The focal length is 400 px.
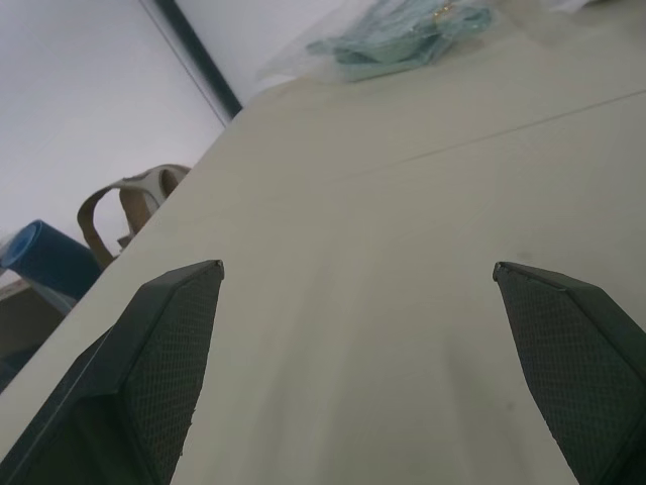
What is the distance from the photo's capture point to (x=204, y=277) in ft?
0.30

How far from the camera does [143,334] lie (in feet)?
0.21

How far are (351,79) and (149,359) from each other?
552 millimetres

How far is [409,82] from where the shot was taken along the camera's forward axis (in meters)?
0.46

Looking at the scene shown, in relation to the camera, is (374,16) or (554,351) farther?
(374,16)

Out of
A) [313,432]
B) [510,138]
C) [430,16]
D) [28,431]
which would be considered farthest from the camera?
[430,16]

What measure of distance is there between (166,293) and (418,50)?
0.49 meters

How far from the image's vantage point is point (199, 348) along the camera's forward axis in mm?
84

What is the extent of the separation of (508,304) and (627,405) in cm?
4.0

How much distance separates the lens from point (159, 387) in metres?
0.07

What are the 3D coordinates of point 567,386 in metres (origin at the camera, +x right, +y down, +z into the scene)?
(0.046, 0.027, 0.074)

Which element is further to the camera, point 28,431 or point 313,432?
point 313,432

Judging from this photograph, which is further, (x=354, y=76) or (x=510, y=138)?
(x=354, y=76)

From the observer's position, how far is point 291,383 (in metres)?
0.20

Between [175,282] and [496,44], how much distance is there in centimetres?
46.8

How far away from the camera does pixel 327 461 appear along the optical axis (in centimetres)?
15.9

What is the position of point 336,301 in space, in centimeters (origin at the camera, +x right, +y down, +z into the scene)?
(0.9, 3.4, 23.4)

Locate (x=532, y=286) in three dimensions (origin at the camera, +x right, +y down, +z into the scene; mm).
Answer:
(46, 9, 87)

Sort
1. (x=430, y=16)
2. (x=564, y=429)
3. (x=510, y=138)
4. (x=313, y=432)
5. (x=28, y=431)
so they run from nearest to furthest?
(x=28, y=431)
(x=564, y=429)
(x=313, y=432)
(x=510, y=138)
(x=430, y=16)

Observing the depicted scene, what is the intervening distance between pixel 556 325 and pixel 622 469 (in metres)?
0.03

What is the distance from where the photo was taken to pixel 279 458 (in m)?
0.17

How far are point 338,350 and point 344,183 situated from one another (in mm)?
176

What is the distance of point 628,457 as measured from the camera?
0.06 metres
